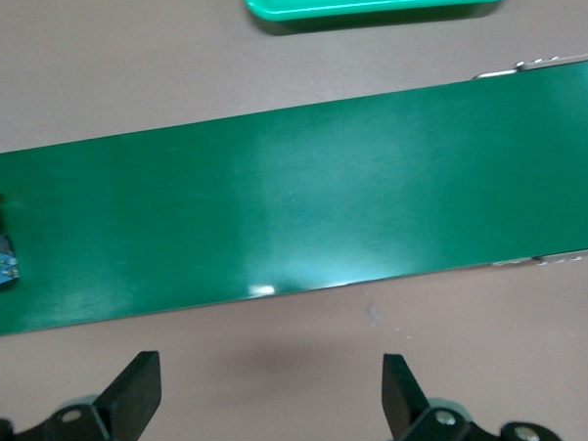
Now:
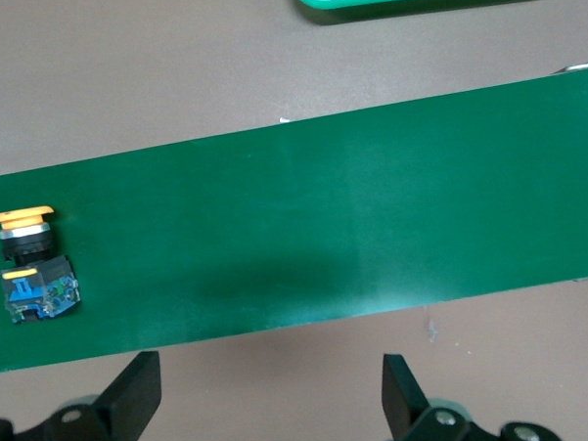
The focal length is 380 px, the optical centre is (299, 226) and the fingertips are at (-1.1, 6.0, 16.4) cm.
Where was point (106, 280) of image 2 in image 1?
[42, 259]
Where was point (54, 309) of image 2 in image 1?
out of view
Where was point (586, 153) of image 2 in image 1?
[498, 149]
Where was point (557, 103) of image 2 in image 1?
[470, 105]
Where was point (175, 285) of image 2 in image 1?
[106, 264]
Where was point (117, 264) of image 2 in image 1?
[54, 244]
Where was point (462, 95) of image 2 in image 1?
[386, 96]
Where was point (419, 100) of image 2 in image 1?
[348, 99]
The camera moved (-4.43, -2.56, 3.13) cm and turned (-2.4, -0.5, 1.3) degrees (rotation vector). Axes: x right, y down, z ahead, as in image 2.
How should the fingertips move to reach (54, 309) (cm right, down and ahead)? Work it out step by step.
Same point in image 1: out of view, so can't triangulate
Estimated depth ~ 26.7 cm
Right of the camera ~ -17.5 cm
Down from the camera ~ 5.9 cm
Offset = (right, down, depth) - fingertips = (-17.5, 5.9, 26.7) - (-1.1, 6.0, 16.4) = (-16.4, -0.1, 10.3) cm
Between the fingers? no
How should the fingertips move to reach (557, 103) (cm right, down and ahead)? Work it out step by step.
Same point in image 1: (470, 105)
Lens distortion: small
With the camera's turn undone = (470, 105) rotated by (2.4, 0.5, -1.3) degrees = (474, 83)
Disparity in x = 474 - 557 = -83 px
Pixels from centre = 474 - 299 = 175 px
Depth = (focal length * move right - pixels from centre * move ahead) / disparity = (380 * (-4.43) - 175 * 3.13) / (-83) = (-1683.4 - 547.75) / (-83) = -2231.15 / (-83) = 26.9 cm
Right of the camera ~ 18.5 cm
Down from the camera ~ -8.9 cm
Offset = (right, down, depth) - fingertips = (18.5, -8.9, 26.9) - (-1.1, 6.0, 16.4) = (19.6, -14.9, 10.5) cm
Between the fingers? no
